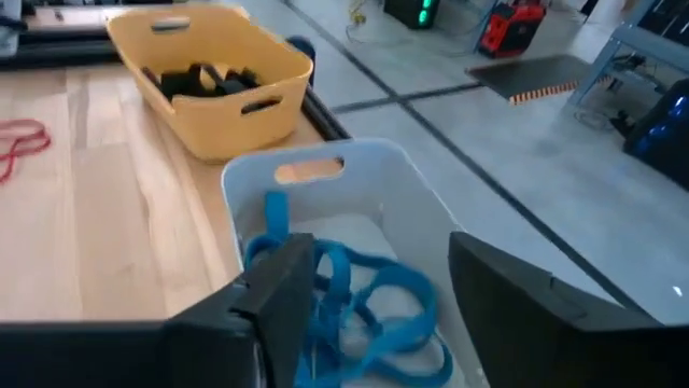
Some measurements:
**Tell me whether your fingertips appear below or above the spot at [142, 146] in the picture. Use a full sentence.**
The fingertips appear below the spot at [142, 146] in the picture.

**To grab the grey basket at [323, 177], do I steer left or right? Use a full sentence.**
Compared with the jaws, the grey basket at [323, 177] is off to the left.

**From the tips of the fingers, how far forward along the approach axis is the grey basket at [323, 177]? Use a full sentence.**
To be level with the grey basket at [323, 177], the gripper must still advance 177 mm.

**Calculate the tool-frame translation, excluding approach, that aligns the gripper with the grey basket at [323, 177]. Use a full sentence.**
In the gripper's frame, pointing the fingers straight at the grey basket at [323, 177] calls for a shift of 28 mm to the left and 33 mm down.

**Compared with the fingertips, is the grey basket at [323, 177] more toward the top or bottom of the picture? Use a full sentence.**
The grey basket at [323, 177] is closer to the top edge than the fingertips.

